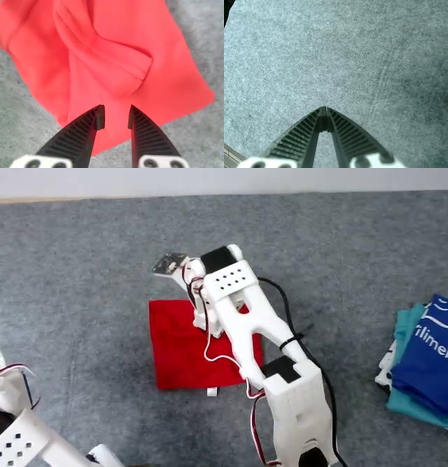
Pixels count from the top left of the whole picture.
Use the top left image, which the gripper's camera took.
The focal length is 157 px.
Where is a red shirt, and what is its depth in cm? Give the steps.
Position in the image: (115, 66)
Edge pixels: (30, 92), (172, 17)
Size in the image = sqrt((172 - 30)**2 + (92 - 17)**2) = 161 px
Actual size ~ 16.4 cm
Distance = focal length * actual size / size in the image = 157 * 16.4 / 161 = 16.0 cm
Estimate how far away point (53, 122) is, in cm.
19.8
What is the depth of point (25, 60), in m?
0.16
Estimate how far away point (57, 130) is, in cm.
20.4
